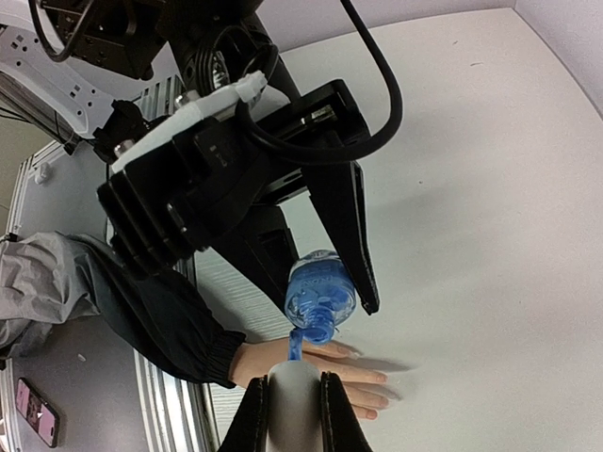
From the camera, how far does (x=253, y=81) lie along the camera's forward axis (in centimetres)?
9.0

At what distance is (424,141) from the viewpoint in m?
0.421

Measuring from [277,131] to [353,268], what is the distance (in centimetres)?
6.9

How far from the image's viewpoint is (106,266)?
1.378ft

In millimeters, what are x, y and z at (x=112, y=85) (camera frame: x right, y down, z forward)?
(-376, -292, 553)

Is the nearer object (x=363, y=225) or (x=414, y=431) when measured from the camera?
(x=363, y=225)

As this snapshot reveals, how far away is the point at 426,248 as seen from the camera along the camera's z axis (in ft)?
1.225

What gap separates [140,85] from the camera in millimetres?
583

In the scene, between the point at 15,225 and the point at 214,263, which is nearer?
the point at 214,263

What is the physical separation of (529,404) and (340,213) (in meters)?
0.364

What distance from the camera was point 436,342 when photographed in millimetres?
333

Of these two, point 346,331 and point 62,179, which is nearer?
point 346,331

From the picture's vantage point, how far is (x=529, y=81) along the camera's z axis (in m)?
0.407

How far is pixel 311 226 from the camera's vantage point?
0.423 metres

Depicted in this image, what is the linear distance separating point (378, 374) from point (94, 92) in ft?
1.589

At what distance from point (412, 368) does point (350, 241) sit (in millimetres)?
271

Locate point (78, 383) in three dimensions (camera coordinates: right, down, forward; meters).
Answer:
(-0.364, 0.265, 0.418)
